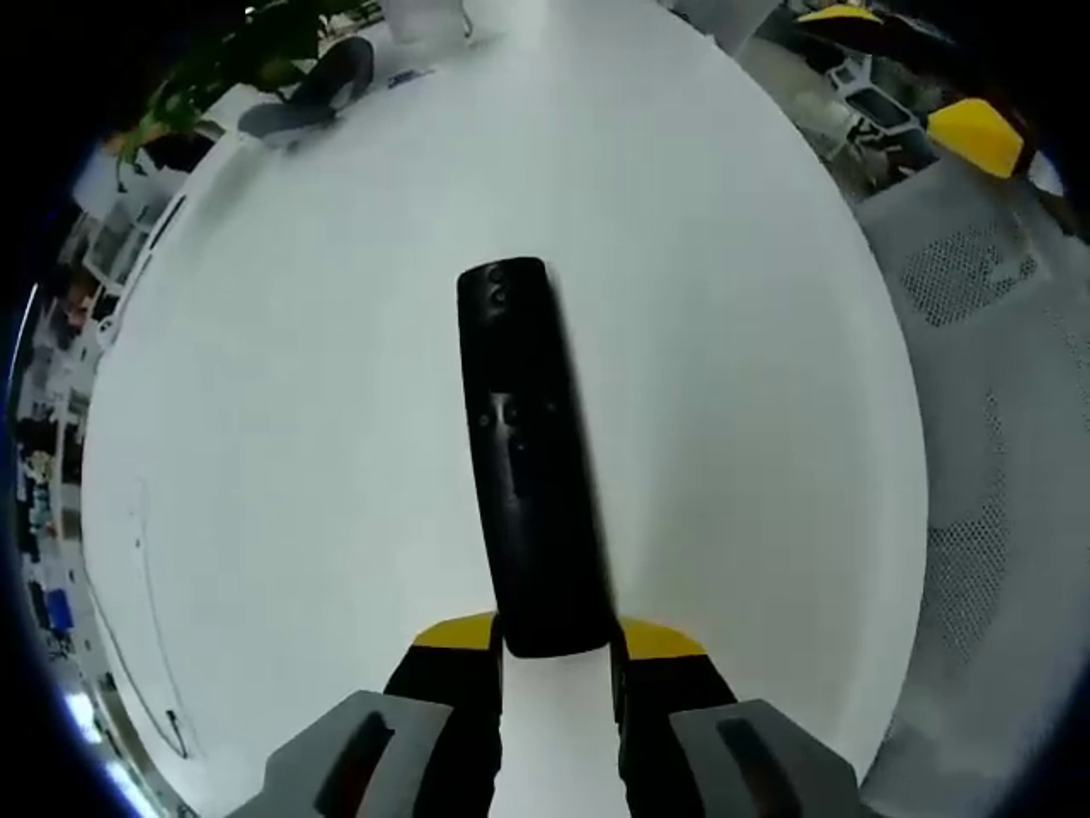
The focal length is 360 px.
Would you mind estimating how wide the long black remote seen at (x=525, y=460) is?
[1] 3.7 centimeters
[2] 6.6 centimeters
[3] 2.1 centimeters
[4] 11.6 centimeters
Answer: [1]
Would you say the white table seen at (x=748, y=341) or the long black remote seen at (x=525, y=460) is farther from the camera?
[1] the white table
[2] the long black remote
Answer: [1]
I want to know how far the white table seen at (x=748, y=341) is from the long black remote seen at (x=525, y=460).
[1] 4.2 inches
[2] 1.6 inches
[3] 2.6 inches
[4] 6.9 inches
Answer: [1]
